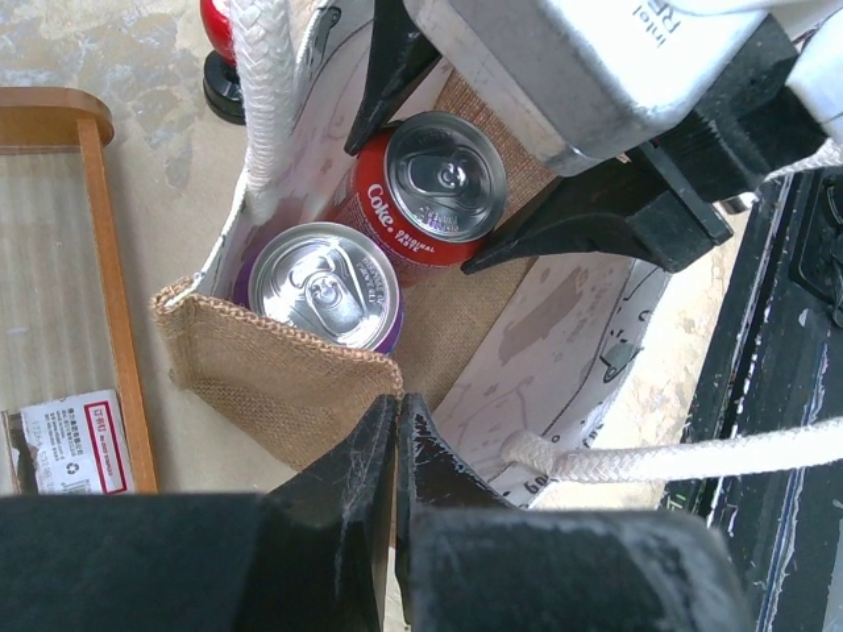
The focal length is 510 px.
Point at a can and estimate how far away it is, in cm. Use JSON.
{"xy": [423, 191], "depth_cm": 19.9}
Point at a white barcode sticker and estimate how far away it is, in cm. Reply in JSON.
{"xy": [74, 433], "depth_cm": 22.7}
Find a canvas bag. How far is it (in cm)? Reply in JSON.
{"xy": [294, 389], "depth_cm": 19.1}
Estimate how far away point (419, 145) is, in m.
0.201
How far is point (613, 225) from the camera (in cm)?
14.7
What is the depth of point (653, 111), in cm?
6.5
